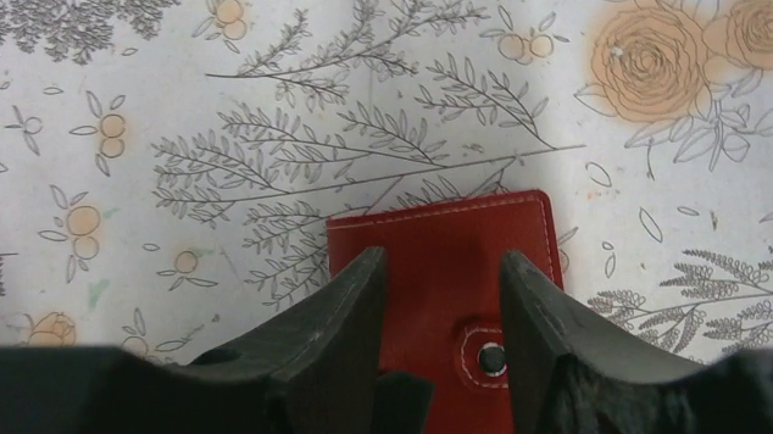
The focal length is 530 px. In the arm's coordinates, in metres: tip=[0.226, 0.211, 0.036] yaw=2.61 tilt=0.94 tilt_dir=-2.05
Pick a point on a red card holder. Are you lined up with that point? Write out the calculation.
Red card holder: pixel (445, 240)
Spot straight below the gripper: (446, 259)
Error right in the image: about 0.000 m
Error up in the image: about 0.006 m
Image right, in the arm's axes = (cos(yaw), sin(yaw)) = (cos(2.61), sin(2.61)) = (-0.862, 0.507)
Image up, in the arm's axes = (-sin(yaw), cos(yaw)) = (-0.507, -0.862)
Move = error right * image right + error up * image up = 0.000 * (-0.862, 0.507) + 0.006 * (-0.507, -0.862) = (-0.003, -0.005) m
Target = tip + move = (0.226, 0.211) + (-0.003, -0.005) = (0.223, 0.206) m
Length of the move = sqrt((-0.003)^2 + (-0.005)^2) = 0.006 m
Lined up (within 0.02 m)? 0.006 < 0.02, so yes
